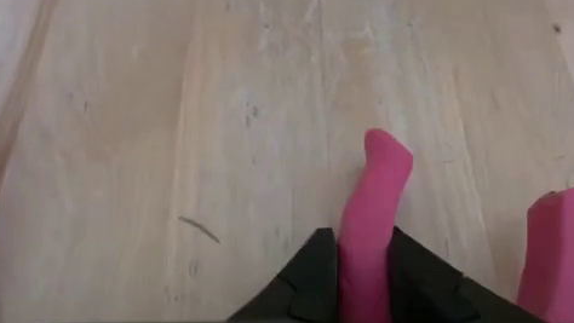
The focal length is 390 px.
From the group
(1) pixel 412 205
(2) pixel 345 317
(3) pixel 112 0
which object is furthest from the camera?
(3) pixel 112 0

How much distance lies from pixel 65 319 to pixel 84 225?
2.2 cm

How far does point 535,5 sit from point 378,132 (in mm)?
84

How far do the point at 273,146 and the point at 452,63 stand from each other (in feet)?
0.209

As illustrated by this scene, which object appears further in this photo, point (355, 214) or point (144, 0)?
point (144, 0)

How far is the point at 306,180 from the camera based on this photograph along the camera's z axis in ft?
0.348

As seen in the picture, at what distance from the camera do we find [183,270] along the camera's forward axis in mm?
97

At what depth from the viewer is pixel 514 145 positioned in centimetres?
11.1

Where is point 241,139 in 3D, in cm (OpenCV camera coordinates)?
(-1.2, -0.6, 11.0)

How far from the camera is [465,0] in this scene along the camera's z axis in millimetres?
132

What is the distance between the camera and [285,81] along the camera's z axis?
0.118m

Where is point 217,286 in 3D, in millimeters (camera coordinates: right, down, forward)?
(-17, 30, 95)

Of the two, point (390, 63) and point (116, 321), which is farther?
point (390, 63)

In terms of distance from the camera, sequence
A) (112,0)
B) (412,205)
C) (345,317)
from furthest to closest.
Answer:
1. (112,0)
2. (412,205)
3. (345,317)

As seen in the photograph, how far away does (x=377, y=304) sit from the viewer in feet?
0.269

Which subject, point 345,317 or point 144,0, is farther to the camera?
point 144,0

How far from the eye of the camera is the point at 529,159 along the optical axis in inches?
4.31

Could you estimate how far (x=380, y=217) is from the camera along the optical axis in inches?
3.53

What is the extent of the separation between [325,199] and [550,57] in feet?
0.298

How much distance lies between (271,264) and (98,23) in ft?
0.295

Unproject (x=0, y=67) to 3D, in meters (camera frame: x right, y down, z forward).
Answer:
(-0.081, -0.027, 0.118)

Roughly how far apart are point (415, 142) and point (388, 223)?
32mm

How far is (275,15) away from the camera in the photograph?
12.8cm
